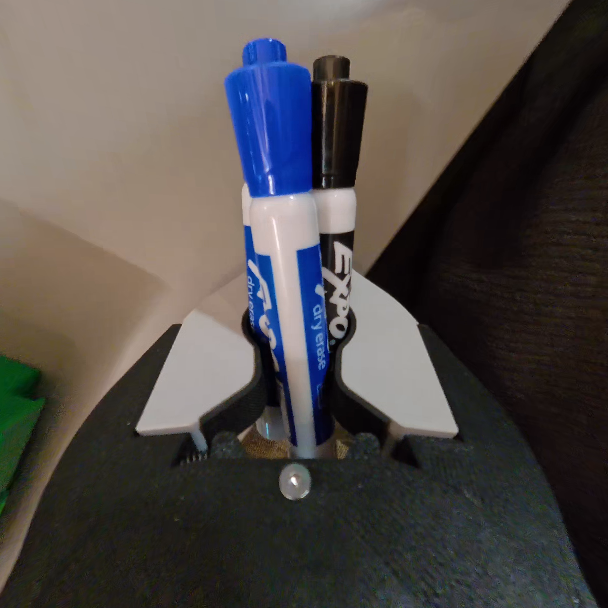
Which of these two is further from the camera: pixel (594, 0), pixel (19, 401)? Return JSON. Answer: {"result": "pixel (594, 0)"}
Relative to the camera, is pixel (414, 249) farther off than pixel (405, 50)? Return JSON. Answer: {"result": true}
Work out which of pixel (247, 28) and pixel (281, 501) is closer to the camera. Return JSON. Answer: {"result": "pixel (281, 501)"}
Does pixel (2, 169) fall at a range of less than 90 mm from the camera? Return JSON. Answer: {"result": false}
What distance separates pixel (247, 28) from pixel (2, 169)? Report lengths in millimetres. Return JSON. Answer: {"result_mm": 141}
If I drew a straight line from pixel (19, 401) to pixel (594, 0), how long would it be? Report lengths in millimetres. Return JSON. Answer: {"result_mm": 391}
